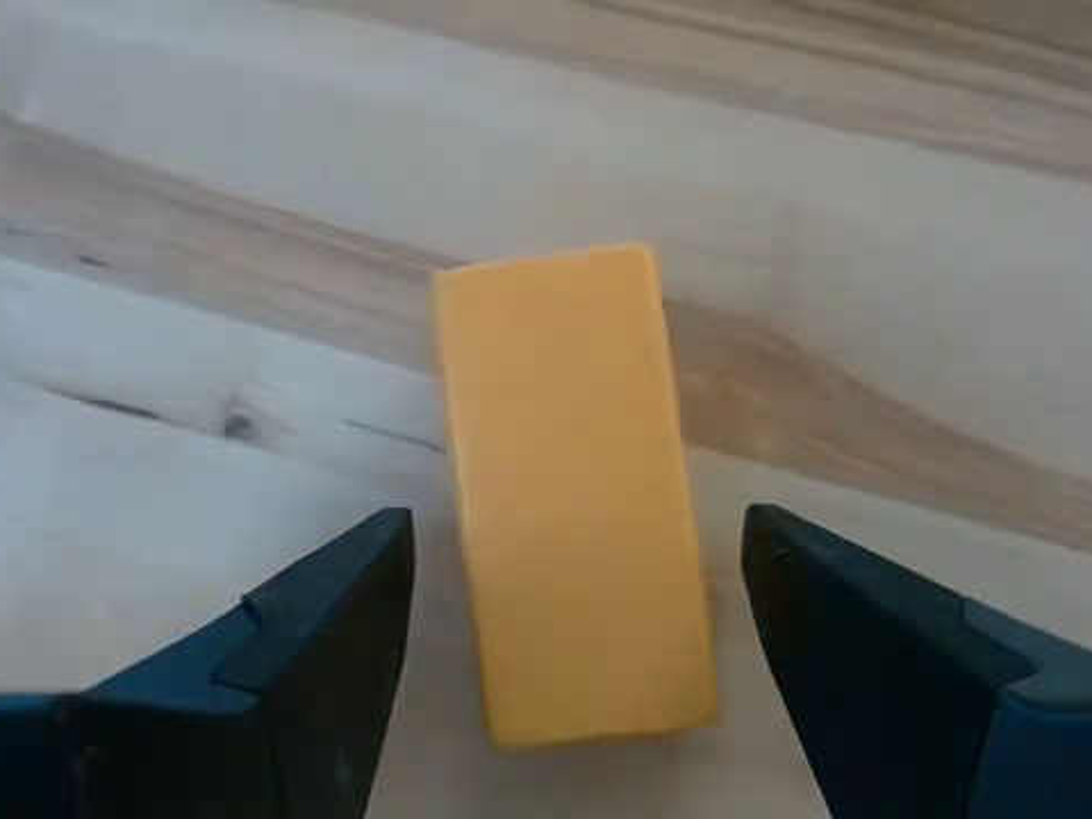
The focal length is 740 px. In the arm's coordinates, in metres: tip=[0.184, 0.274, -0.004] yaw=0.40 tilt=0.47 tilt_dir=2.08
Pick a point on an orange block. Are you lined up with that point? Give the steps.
Orange block: pixel (578, 544)
Going straight down, the gripper lands at: (589, 545)
Error right in the image ≈ -0.002 m
Error up in the image ≈ 0.001 m
Image right, in the arm's axes = (cos(yaw), sin(yaw)) = (cos(0.40), sin(0.40)) = (0.921, 0.389)
Image up, in the arm's axes = (-sin(yaw), cos(yaw)) = (-0.389, 0.921)
Move = error right * image right + error up * image up = -0.002 * (0.921, 0.389) + 0.001 * (-0.389, 0.921) = (-0.002, 0.000) m
Goal = tip + move = (0.184, 0.274) + (-0.002, 0.000) = (0.182, 0.274) m
Distance to move = sqrt((-0.002)^2 + 0.000^2) = 0.002 m
Lined up (within 0.02 m)? 0.002 < 0.02, so yes
